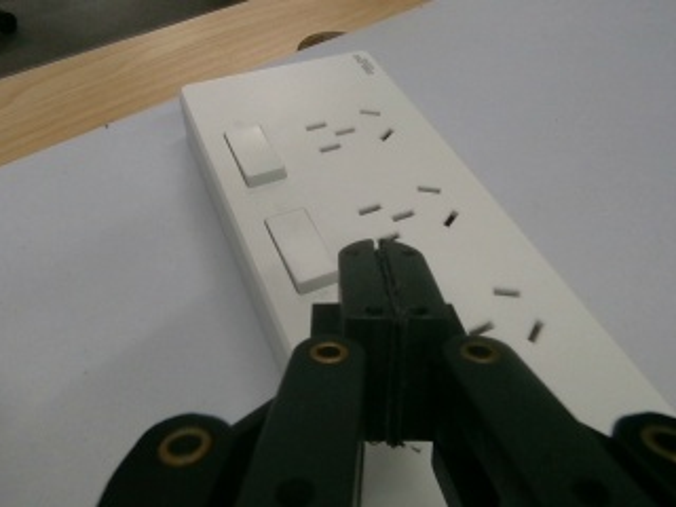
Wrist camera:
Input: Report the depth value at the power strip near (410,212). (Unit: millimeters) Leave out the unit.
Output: 151
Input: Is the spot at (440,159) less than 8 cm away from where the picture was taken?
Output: No.
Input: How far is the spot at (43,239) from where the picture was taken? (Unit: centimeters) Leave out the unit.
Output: 16.4
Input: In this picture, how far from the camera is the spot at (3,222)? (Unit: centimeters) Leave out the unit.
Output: 16.7
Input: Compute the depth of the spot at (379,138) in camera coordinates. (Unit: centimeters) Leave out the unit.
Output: 17.1
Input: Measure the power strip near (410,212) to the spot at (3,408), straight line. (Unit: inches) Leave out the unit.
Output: 5.3
